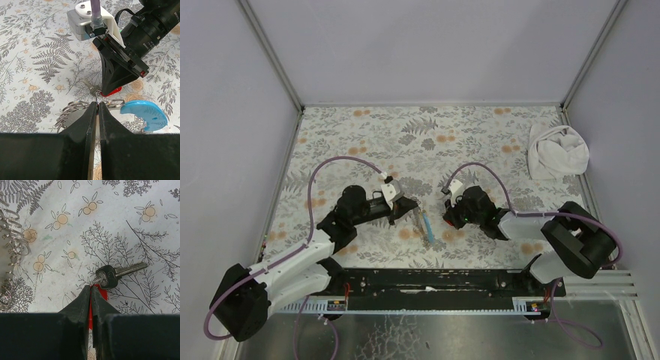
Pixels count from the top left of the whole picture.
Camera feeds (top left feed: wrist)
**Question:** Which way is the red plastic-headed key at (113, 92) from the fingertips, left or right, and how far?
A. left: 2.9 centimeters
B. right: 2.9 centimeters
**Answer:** B

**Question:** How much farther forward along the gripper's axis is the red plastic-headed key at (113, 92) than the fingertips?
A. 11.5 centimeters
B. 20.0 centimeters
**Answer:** A

